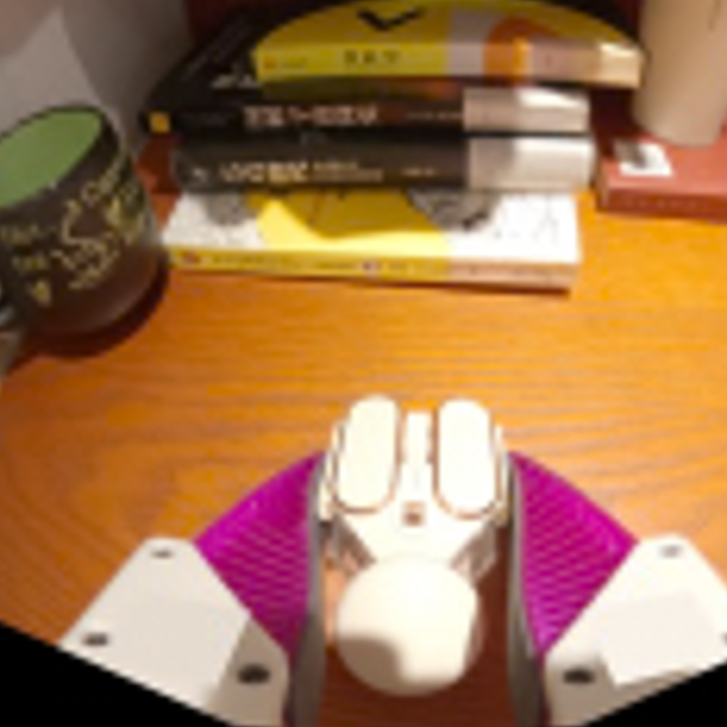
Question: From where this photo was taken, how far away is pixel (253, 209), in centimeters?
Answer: 27 cm, roughly.

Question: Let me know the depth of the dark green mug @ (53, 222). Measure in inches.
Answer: I'd estimate 8 in.

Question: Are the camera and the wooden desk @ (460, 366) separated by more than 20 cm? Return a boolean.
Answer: True

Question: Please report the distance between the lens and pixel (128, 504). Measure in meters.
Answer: Maybe 0.21 m.

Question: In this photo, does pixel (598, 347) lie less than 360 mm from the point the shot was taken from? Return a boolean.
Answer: True

